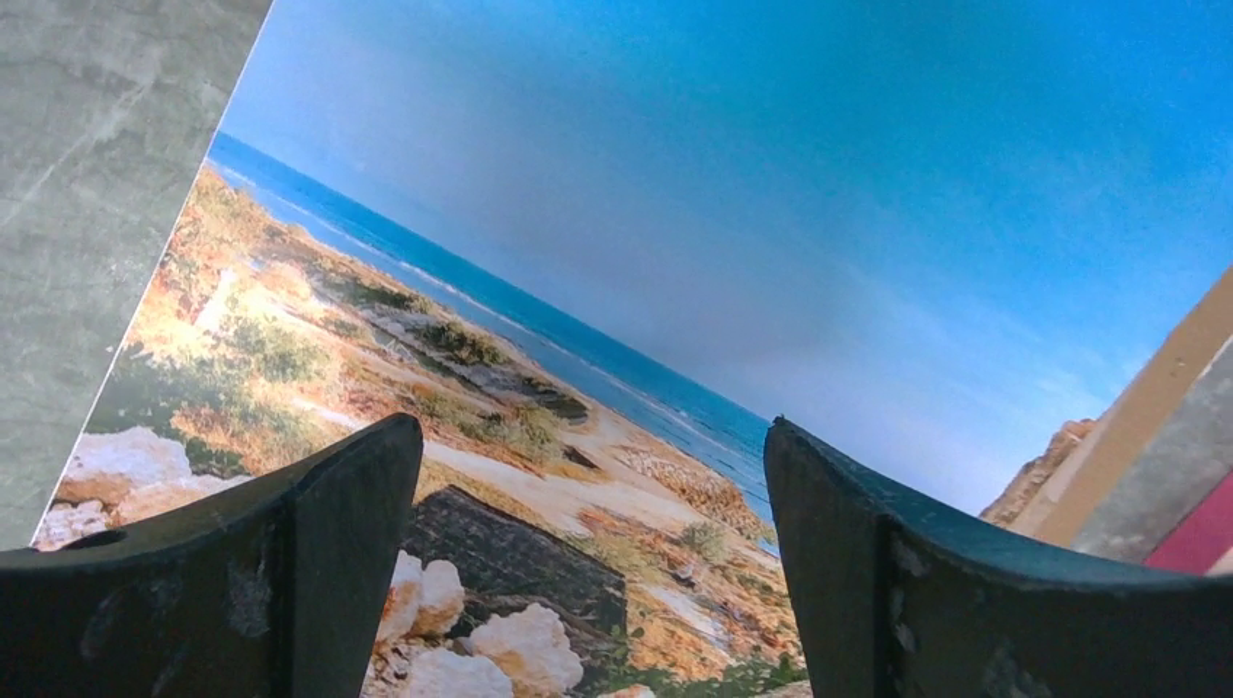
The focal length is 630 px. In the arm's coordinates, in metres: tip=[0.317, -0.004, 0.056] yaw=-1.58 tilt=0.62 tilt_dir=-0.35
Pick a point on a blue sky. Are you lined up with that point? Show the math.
Blue sky: pixel (876, 204)
Going straight down, the gripper lands at: (560, 365)
Offset right in the image ≈ 0.099 m
Offset up in the image ≈ 0.048 m
Image right, in the arm's axes = (cos(yaw), sin(yaw)) = (cos(-1.58), sin(-1.58)) = (-0.009, -1.000)
Image up, in the arm's axes = (-sin(yaw), cos(yaw)) = (1.000, -0.009)
Move = offset right · image right + offset up · image up = 0.099 · (-0.009, -1.000) + 0.048 · (1.000, -0.009) = (0.047, -0.099) m
Goal = tip + move = (0.317, -0.004) + (0.047, -0.099) = (0.364, -0.103) m
Distance to move = √(0.047² + (-0.099)²) = 0.110 m
Lined up (within 0.02 m)? 0.110 ≥ 0.02, so no
